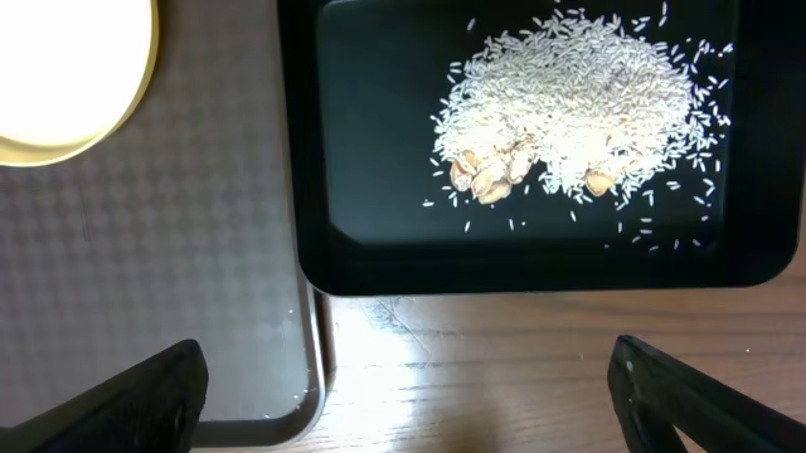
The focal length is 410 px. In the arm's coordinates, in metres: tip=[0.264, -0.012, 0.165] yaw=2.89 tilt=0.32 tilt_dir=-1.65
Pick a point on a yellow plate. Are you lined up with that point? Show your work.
Yellow plate: pixel (77, 43)
Where the gripper would land: (416, 247)
Error right in the image ~ -0.219 m
Error up in the image ~ 0.132 m
Image right, in the arm's axes = (cos(yaw), sin(yaw)) = (cos(2.89), sin(2.89)) = (-0.969, 0.249)
Image up, in the arm's axes = (-sin(yaw), cos(yaw)) = (-0.249, -0.969)
Move = error right * image right + error up * image up = -0.219 * (-0.969, 0.249) + 0.132 * (-0.249, -0.969) = (0.179, -0.182) m
Goal = tip + move = (0.264, -0.012) + (0.179, -0.182) = (0.443, -0.194) m
Length of the move = sqrt(0.179**2 + (-0.182)**2) = 0.255 m
Lined up (within 0.02 m)? 0.255 >= 0.02, so no
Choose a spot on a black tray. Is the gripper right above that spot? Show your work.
Black tray: pixel (370, 49)
Where the gripper would land: (416, 247)
Error right in the image ~ -0.029 m
Error up in the image ~ 0.124 m
Image right, in the arm's axes = (cos(yaw), sin(yaw)) = (cos(2.89), sin(2.89)) = (-0.969, 0.249)
Image up, in the arm's axes = (-sin(yaw), cos(yaw)) = (-0.249, -0.969)
Move = error right * image right + error up * image up = -0.029 * (-0.969, 0.249) + 0.124 * (-0.249, -0.969) = (-0.003, -0.127) m
Goal = tip + move = (0.264, -0.012) + (-0.003, -0.127) = (0.261, -0.139) m
Length of the move = sqrt((-0.003)**2 + (-0.127)**2) = 0.127 m
Lined up (within 0.02 m)? 0.127 >= 0.02, so no
